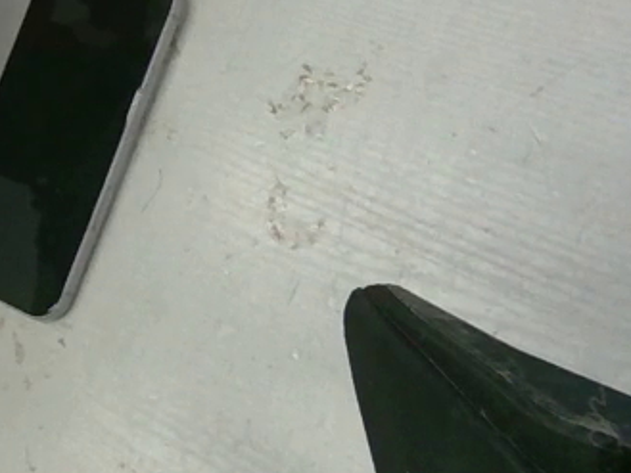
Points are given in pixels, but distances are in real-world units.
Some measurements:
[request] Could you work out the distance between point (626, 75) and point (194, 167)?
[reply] The 3D distance between point (626, 75) and point (194, 167) comes to 148 millimetres.
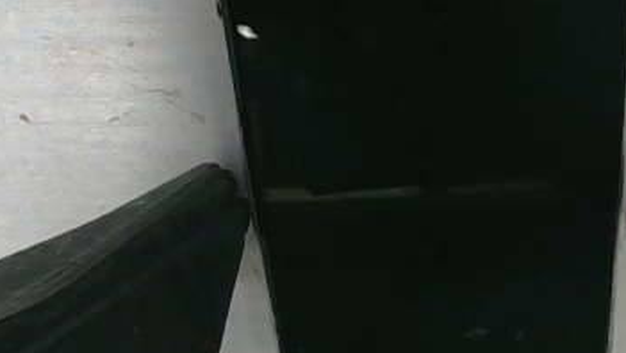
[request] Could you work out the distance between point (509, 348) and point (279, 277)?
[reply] The 3D distance between point (509, 348) and point (279, 277) comes to 52 millimetres.
